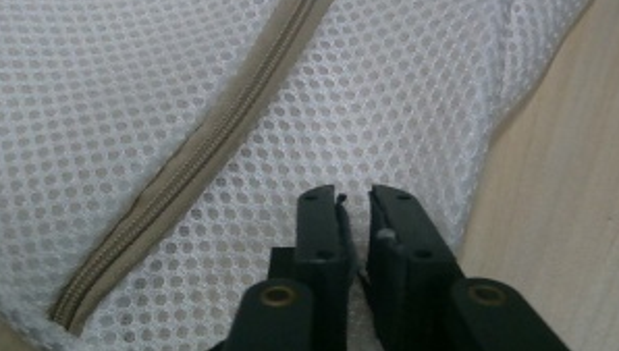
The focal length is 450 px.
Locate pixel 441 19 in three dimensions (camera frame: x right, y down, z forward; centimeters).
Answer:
(3.9, -4.5, 13.2)

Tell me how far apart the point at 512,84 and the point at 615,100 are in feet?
0.104

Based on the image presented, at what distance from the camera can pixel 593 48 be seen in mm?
136

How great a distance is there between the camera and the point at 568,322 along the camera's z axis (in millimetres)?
106

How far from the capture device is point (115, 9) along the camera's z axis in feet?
0.433

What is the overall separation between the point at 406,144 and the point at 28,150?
0.086 m

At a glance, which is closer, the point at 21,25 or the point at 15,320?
the point at 15,320

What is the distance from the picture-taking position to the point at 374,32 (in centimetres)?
13.3

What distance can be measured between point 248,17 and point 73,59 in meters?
0.049

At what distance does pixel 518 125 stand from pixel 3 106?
0.134 metres

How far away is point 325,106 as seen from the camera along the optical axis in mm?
121

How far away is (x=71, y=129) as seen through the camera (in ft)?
0.338

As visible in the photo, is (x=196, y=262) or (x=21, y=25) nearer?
(x=196, y=262)

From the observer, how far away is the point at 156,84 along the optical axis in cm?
12.3

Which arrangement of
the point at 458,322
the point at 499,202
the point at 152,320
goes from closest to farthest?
1. the point at 458,322
2. the point at 152,320
3. the point at 499,202

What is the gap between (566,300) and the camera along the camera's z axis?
0.108 metres

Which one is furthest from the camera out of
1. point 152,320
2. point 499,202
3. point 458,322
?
point 499,202

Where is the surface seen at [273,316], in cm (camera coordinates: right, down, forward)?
(-0.5, 1.9, 6.1)

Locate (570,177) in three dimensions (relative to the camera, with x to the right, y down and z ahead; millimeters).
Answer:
(71, 1, 120)

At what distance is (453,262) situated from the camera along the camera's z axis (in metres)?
0.068

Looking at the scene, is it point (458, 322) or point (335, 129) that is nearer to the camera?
point (458, 322)

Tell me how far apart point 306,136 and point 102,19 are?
0.072m

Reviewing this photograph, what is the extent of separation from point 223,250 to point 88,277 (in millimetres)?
30
